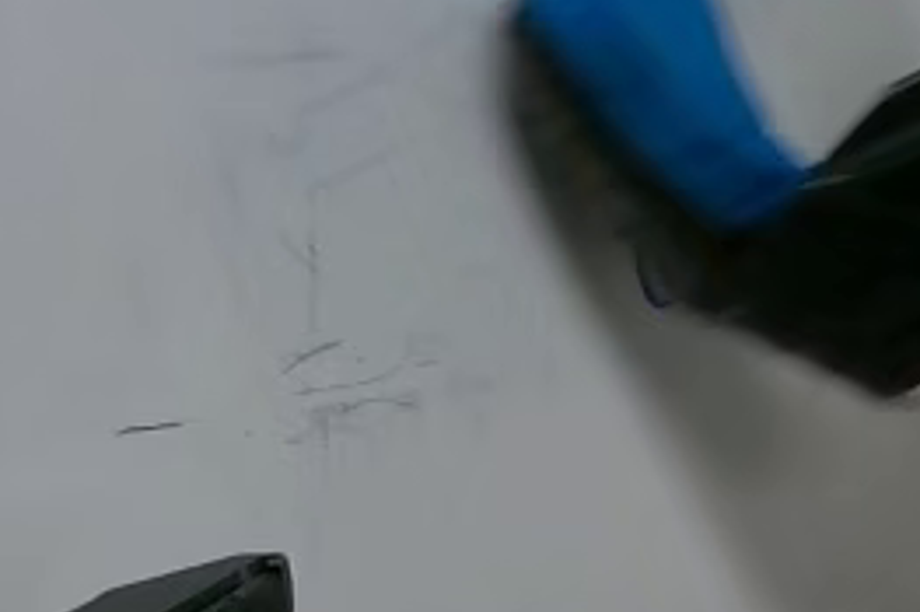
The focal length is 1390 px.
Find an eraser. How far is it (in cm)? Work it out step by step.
Position in the image: (659, 64)
Edges: (606, 136), (730, 39)
Span in pixels = √((730 - 606)² + (136 - 39)²) = 157 px
Actual span ≈ 1.9 cm
Depth = focal length × actual span / span in pixels = 1390 × 1.9 / 157 = 16.8 cm
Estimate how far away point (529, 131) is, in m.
0.172
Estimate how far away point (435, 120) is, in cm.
16.1
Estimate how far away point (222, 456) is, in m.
0.140
